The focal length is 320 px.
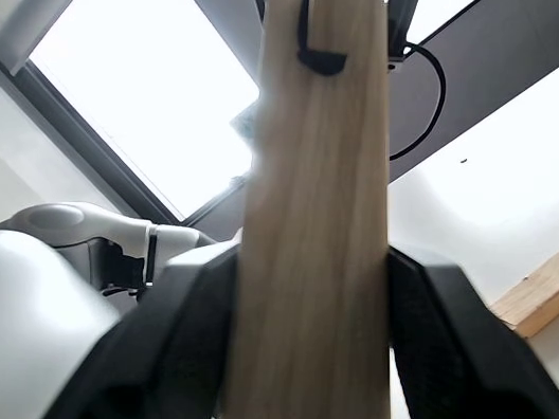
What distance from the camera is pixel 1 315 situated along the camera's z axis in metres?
0.17

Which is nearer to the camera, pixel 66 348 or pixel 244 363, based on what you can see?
pixel 244 363

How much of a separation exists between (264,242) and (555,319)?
0.943 ft

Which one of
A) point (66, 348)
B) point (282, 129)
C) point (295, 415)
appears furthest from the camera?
point (66, 348)

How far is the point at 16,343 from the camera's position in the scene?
16.8 centimetres

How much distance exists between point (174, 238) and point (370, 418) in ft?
0.99

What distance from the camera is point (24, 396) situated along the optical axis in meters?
0.15

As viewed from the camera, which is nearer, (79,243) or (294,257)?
(294,257)

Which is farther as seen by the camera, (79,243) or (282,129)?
(79,243)

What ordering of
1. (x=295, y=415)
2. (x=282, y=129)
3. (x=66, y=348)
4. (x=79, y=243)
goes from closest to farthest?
1. (x=295, y=415)
2. (x=282, y=129)
3. (x=66, y=348)
4. (x=79, y=243)

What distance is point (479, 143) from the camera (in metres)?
0.64

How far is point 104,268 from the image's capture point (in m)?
0.31

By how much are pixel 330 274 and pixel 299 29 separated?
0.250 ft

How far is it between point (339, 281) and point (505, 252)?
0.35 m

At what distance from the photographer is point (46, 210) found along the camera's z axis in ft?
0.97

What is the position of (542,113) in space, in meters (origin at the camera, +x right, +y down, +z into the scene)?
(0.470, -0.172, 0.561)

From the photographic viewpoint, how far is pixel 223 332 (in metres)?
0.08

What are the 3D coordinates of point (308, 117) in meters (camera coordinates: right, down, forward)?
(0.009, -0.027, 0.098)

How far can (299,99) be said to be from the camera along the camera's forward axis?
0.10 m

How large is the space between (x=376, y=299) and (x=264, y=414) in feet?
0.13

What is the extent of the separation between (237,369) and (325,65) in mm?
90

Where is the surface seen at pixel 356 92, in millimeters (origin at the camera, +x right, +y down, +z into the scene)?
(23, -35, 99)

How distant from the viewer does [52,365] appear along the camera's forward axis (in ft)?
0.55
